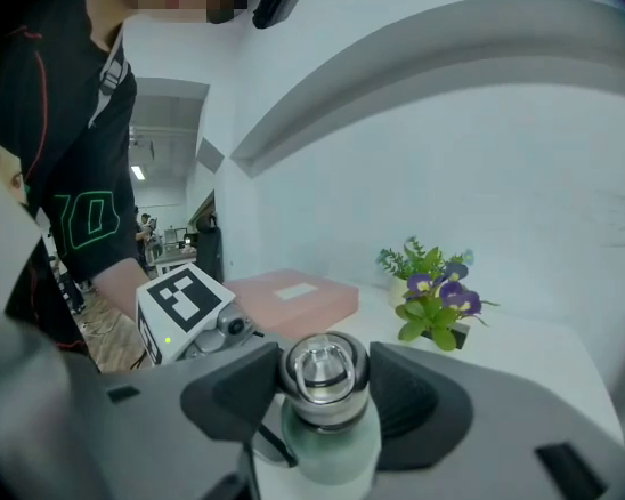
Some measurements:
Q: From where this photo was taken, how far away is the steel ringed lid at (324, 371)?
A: 7.9 cm
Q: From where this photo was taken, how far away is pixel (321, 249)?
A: 71.5 cm
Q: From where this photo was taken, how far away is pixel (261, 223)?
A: 109.4 cm
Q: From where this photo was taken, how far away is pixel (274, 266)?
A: 104.6 cm
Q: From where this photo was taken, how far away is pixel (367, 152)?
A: 49.2 cm
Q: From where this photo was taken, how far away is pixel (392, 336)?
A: 28.3 cm
